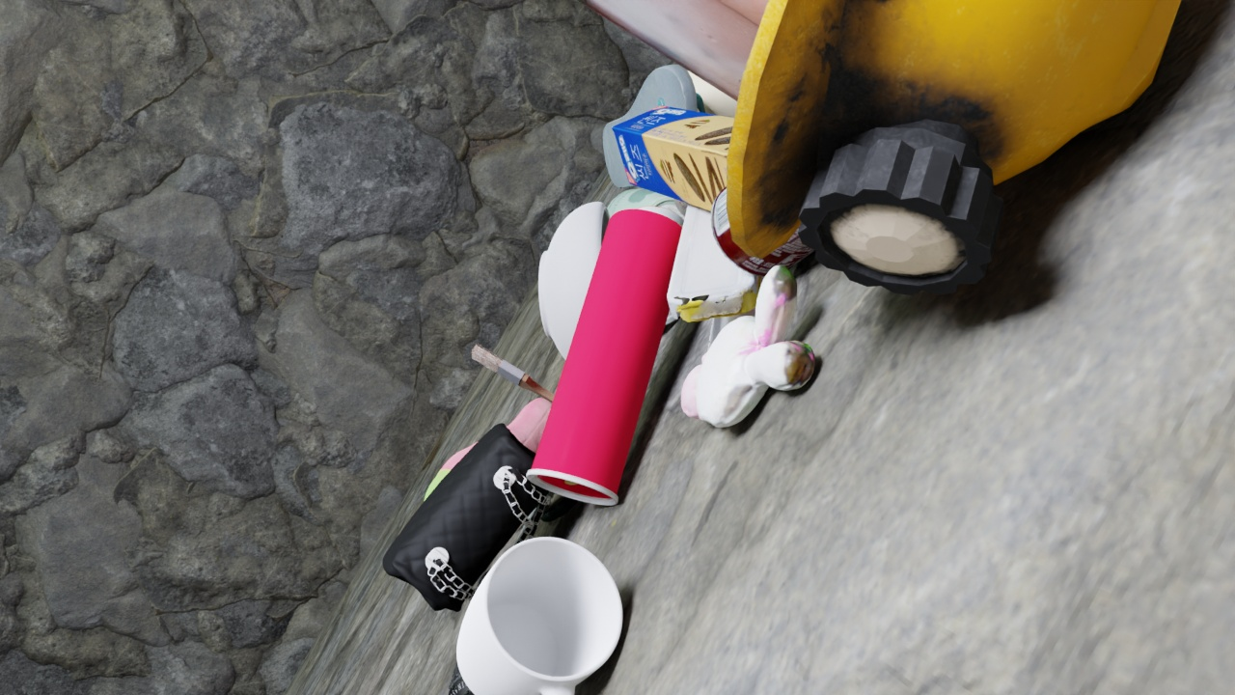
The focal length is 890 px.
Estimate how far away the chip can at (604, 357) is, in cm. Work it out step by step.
Edges: (659, 213), (570, 497)
Actual size across the line of sight ≈ 22.8 cm
Apparent size = √((659 − 570)² + (497 − 213)²) = 298 px
Depth = focal length × actual size ÷ apparent size = 890 × 22.8 ÷ 298 = 68.1 cm
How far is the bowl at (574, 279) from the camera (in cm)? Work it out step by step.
Edges: (602, 202), (557, 349)
Actual size across the line of sight ≈ 15.3 cm
Apparent size = √((602 − 557)² + (349 − 202)²) = 154 px
Depth = focal length × actual size ÷ apparent size = 890 × 15.3 ÷ 154 = 88.4 cm
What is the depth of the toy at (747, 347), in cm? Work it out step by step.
Edges: (796, 281), (686, 415)
Actual size across the line of sight ≈ 10.1 cm
Apparent size = √((796 − 686)² + (415 − 281)²) = 173 px
Depth = focal length × actual size ÷ apparent size = 890 × 10.1 ÷ 173 = 52.0 cm
